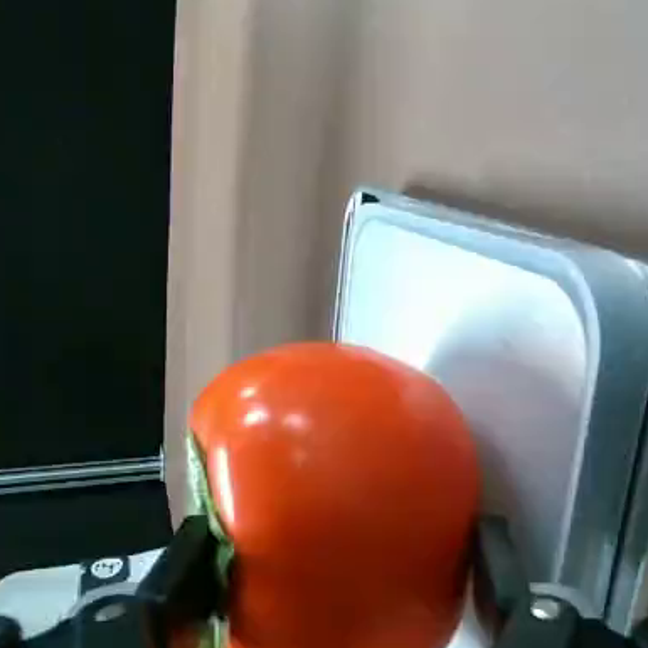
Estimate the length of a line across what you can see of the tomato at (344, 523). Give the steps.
Physical size ≈ 5.4 cm
Endpoints: (227, 541), (476, 503)
Size in the image = √((476 − 227)² + (541 − 503)²) = 252 px
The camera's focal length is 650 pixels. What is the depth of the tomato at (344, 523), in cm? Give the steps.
Distance from the camera = focal length × physical size / size in the image = 650 × 5.4 / 252 = 13.9 cm
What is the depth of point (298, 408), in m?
0.137
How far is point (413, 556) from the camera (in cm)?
13.3
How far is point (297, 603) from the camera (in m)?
0.128
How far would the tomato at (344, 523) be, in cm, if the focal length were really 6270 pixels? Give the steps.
Distance from the camera = focal length × physical size / size in the image = 6270 × 5.4 / 252 = 134.4 cm
